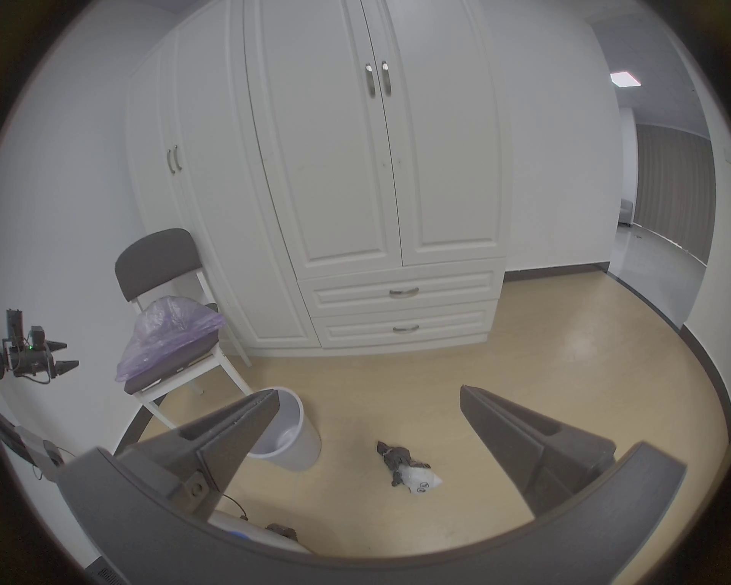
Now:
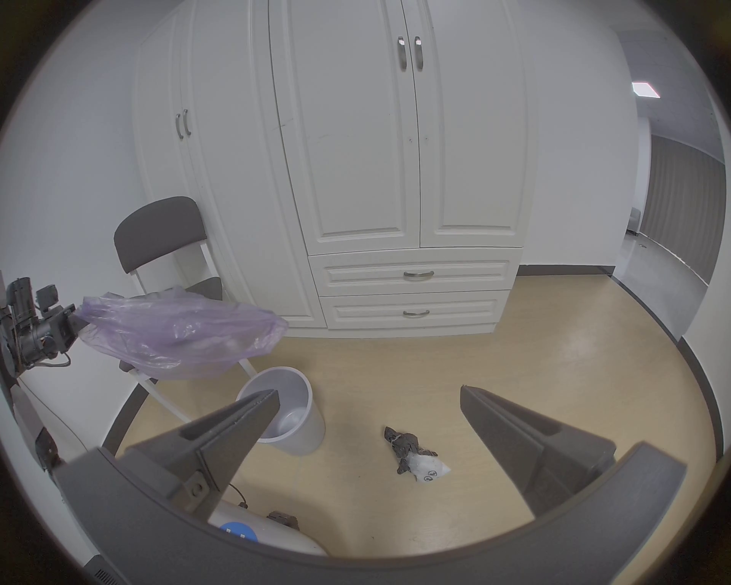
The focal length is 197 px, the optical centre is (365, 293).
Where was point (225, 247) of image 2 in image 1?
[220, 274]
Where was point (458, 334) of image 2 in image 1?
[451, 345]
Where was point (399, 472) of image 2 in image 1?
[393, 484]
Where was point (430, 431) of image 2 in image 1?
[423, 444]
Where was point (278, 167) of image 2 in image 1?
[263, 198]
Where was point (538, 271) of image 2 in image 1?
[530, 275]
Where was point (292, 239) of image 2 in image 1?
[281, 265]
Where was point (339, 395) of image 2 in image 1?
[334, 412]
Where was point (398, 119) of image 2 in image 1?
[370, 145]
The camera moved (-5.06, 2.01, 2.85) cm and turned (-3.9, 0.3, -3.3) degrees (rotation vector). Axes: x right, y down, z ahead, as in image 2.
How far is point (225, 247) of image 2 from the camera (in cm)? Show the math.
In image 1: (220, 274)
Lens distortion: too large to triangulate
Estimated depth ≈ 70.1 cm
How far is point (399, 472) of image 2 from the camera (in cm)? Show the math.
In image 1: (393, 484)
Lens distortion: too large to triangulate
Estimated depth ≈ 45.1 cm
